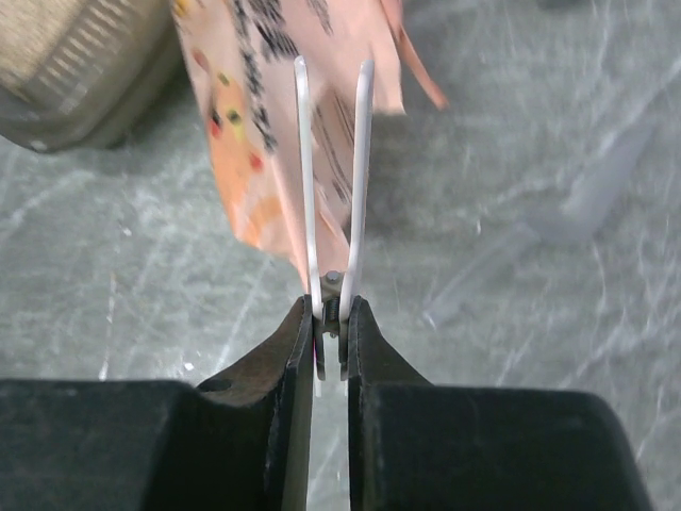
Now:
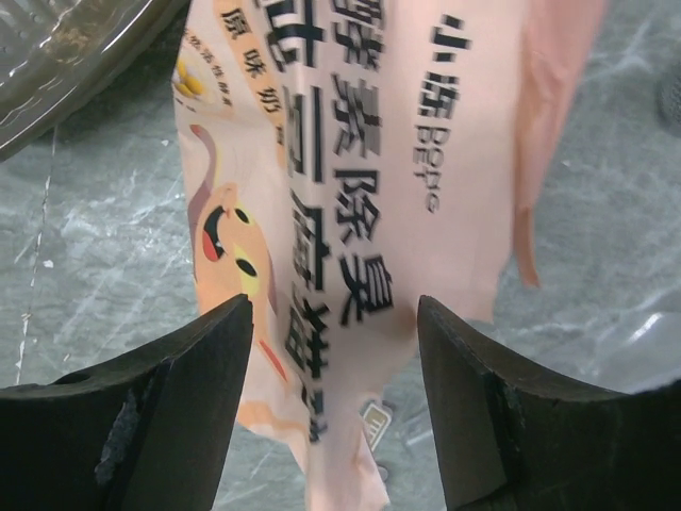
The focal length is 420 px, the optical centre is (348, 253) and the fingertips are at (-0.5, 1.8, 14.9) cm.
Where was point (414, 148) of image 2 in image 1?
out of view
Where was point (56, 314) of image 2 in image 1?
[133, 270]
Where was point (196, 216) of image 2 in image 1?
[205, 119]
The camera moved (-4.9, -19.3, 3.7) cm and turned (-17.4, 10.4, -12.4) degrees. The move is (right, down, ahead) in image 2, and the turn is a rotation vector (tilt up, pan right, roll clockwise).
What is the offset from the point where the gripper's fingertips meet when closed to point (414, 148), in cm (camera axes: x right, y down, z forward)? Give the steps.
Same point in image 1: out of view, so can't triangulate
Depth by eye ≈ 15.2 cm
Right of the camera = (x − centre x) × depth / focal length = (414 − 348) × 15.2 / 420 = 2.4 cm
Down from the camera = (y − centre y) × depth / focal length = (148 − 253) × 15.2 / 420 = -3.8 cm
From the fingertips = (right, down, depth) − fingertips = (2.4, -3.8, 15.2) − (-0.5, 1.8, 14.9) = (2.9, -5.6, 0.3) cm
Would the fingertips close on that exact spot? no
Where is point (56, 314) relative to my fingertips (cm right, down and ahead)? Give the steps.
Same point in image 1: (133, 270)
Lens distortion: small
Without the rotation = (133, 270) rotated by (17.4, -10.4, 12.4) degrees = (26, 68)
Disparity in y = 68 − 314 = -246 px
Pixels from centre = 68 − 253 = -185 px
Depth = (focal length × move down − pixels from centre × move ahead) / disparity = (420 × (-19.3) − (-185) × 3.7) / (-246) = (-8106 − (-684.5)) / (-246) = -7421.5 / (-246) = 30.2 cm
Right of the camera ≈ -21.3 cm
Down from the camera ≈ 4.5 cm
From the fingertips = (right, down, depth) − fingertips = (-21.3, 4.5, 30.2) − (-0.5, 1.8, 14.9) = (-20.8, 2.7, 15.3) cm
Would the fingertips close on that exact spot? no
